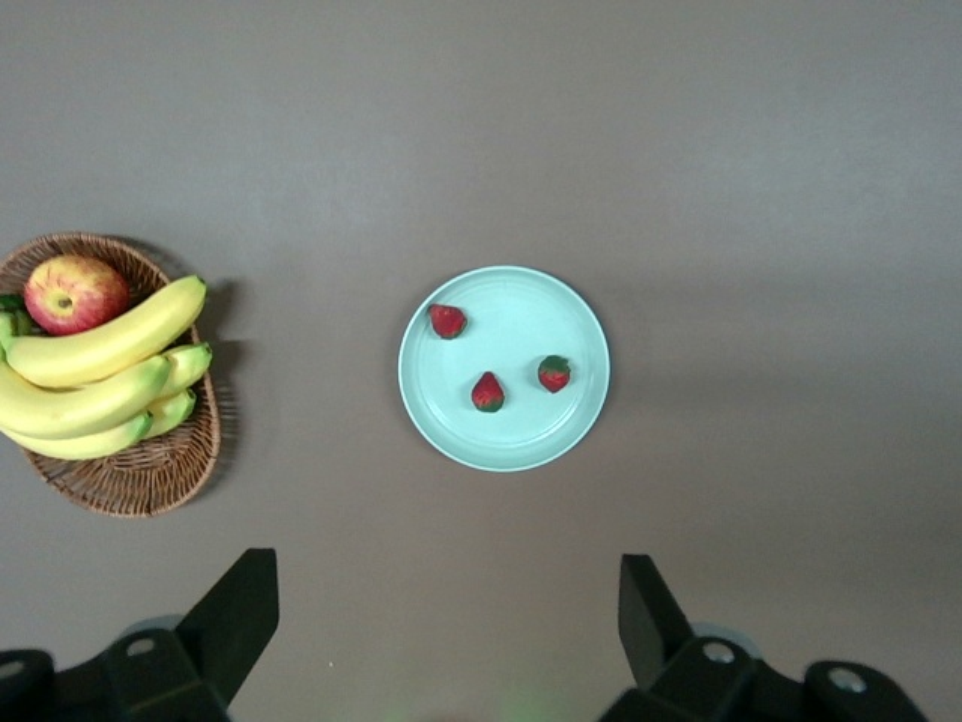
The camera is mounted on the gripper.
measured depth of the red strawberry @ column 486, row 394 (inches)	21.6
the pale mint-green plate @ column 526, row 316 physical width (inches)	7.8
